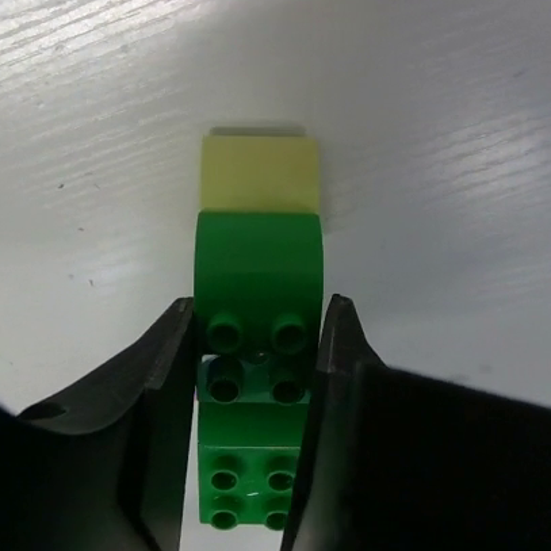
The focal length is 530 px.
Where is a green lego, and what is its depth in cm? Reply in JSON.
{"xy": [256, 345], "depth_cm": 13.4}
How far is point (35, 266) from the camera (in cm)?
17.8
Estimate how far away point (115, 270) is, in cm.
17.9
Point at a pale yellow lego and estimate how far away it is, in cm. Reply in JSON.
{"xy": [261, 172], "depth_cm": 14.3}
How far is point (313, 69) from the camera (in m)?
0.144
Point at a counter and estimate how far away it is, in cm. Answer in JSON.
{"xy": [493, 130], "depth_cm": 15.2}
